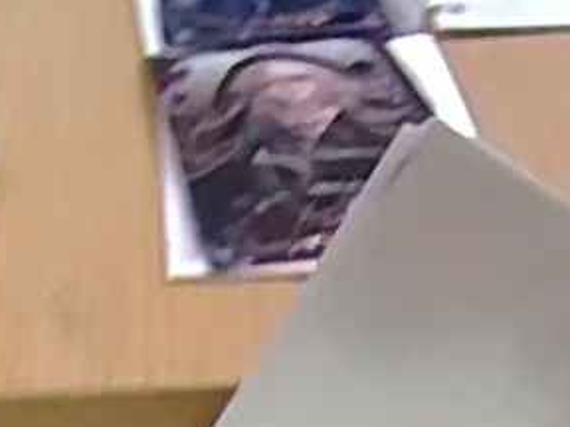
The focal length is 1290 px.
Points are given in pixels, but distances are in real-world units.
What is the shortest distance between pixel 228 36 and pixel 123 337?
224 mm

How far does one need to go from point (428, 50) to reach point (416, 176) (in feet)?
1.004

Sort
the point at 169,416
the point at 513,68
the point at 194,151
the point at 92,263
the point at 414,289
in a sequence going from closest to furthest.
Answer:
the point at 414,289, the point at 169,416, the point at 92,263, the point at 194,151, the point at 513,68

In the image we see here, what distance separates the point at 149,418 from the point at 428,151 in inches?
6.17

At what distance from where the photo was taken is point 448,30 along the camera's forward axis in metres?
0.614

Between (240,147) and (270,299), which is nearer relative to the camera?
(270,299)

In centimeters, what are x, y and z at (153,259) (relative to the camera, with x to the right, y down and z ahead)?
(-4.7, 1.7, 45.6)

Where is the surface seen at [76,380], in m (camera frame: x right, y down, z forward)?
(-0.066, 0.053, 0.404)

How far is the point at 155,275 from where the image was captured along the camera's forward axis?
0.447 meters

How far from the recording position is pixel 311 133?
52.8 centimetres

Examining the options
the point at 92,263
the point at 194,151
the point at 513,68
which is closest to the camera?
the point at 92,263

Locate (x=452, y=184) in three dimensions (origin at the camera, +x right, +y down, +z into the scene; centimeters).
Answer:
(3.7, -0.6, 29.2)

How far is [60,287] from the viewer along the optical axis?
1.457 ft

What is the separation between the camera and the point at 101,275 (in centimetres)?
44.7

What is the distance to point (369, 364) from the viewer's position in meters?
0.285

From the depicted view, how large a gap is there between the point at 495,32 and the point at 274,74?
11.3 cm

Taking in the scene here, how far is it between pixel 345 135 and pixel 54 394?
0.176 m

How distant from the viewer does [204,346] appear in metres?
0.415

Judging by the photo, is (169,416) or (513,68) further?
(513,68)

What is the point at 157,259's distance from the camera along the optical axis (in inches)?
17.94

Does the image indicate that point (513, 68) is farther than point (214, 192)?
Yes

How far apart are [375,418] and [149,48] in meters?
0.347

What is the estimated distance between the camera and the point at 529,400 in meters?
0.288
